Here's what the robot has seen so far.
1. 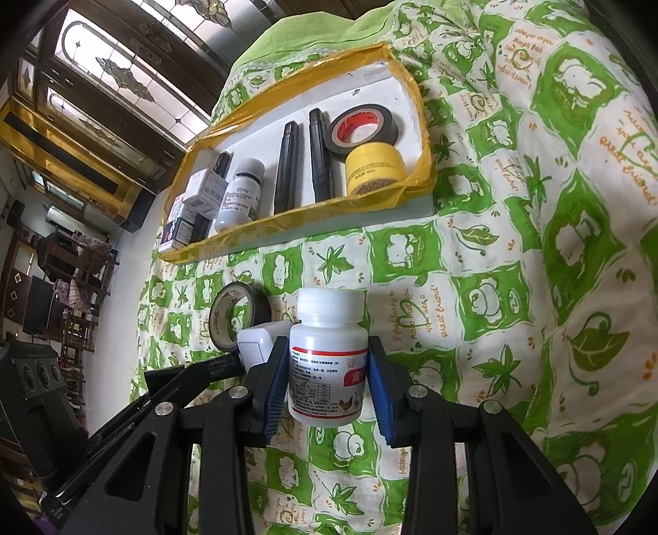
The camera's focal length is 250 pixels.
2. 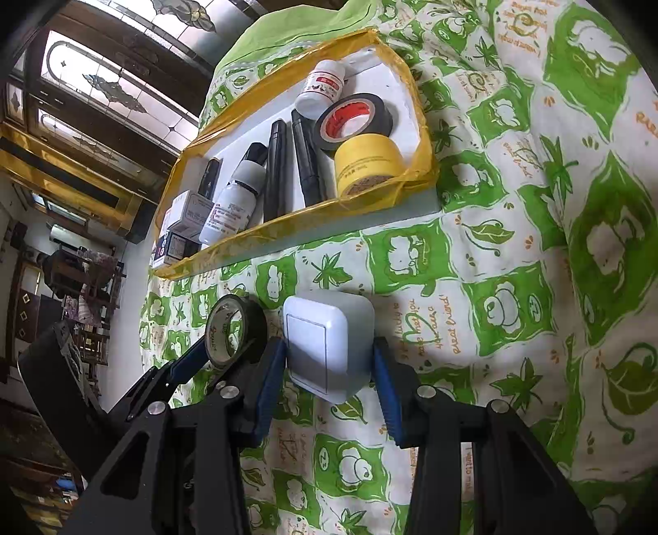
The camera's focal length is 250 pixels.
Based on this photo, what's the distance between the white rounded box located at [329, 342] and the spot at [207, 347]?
It's about 131 millimeters.
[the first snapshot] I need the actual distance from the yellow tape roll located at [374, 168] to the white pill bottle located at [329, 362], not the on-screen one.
It comes to 103 millimeters.
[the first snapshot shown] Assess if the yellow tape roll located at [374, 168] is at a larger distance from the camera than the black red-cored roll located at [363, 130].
No.
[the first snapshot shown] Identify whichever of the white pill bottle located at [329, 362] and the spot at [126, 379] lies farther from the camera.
Farther: the spot at [126, 379]
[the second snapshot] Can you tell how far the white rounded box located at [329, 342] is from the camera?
Around 99 millimeters.
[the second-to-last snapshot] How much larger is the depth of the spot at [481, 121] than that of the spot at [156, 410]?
About 77 millimeters.
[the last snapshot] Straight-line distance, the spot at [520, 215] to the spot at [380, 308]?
I'd say 90 millimeters.
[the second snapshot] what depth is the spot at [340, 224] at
It's about 138 millimeters away.
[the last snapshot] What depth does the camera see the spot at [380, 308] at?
I'd say 128 millimeters.
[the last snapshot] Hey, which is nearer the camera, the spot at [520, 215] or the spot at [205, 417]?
The spot at [205, 417] is the nearer one.
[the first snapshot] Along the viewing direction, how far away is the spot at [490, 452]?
Estimated at 46 millimeters.
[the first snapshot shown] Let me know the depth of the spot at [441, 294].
The spot at [441, 294] sits about 128 millimeters away.
